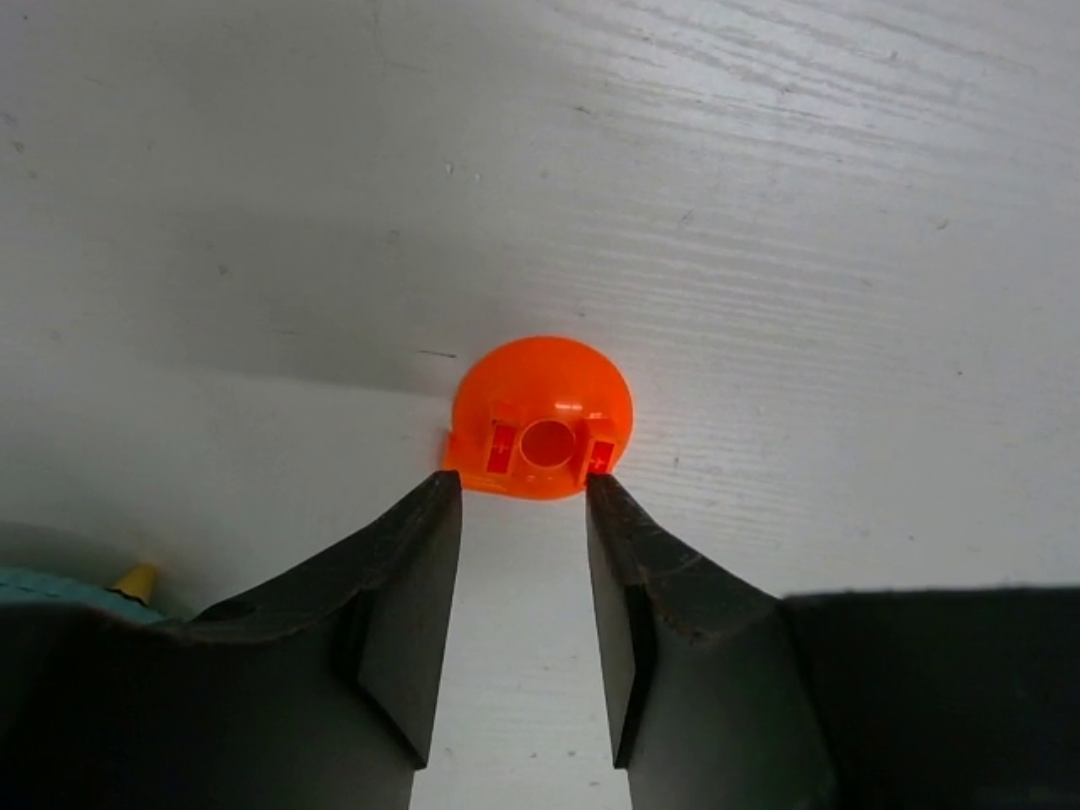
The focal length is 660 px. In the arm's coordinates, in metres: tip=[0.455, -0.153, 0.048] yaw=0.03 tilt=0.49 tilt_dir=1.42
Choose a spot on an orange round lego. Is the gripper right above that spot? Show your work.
Orange round lego: at (542, 409)
Spot straight below the gripper: (516, 464)
Gap right in the picture ≈ 0.006 m
Gap up in the picture ≈ 0.013 m
Picture right, in the arm's axes = (cos(yaw), sin(yaw)) = (cos(0.03), sin(0.03)) = (1.000, 0.030)
Picture up, in the arm's axes = (-sin(yaw), cos(yaw)) = (-0.030, 1.000)
Move = gap right × picture right + gap up × picture up = 0.006 × (1.000, 0.030) + 0.013 × (-0.030, 1.000) = (0.006, 0.013) m
Goal = tip + move = (0.455, -0.153) + (0.006, 0.013) = (0.461, -0.140) m
Length of the move = √(0.006² + 0.013²) = 0.014 m
Lined up (within 0.02 m)? 0.014 < 0.02, so yes
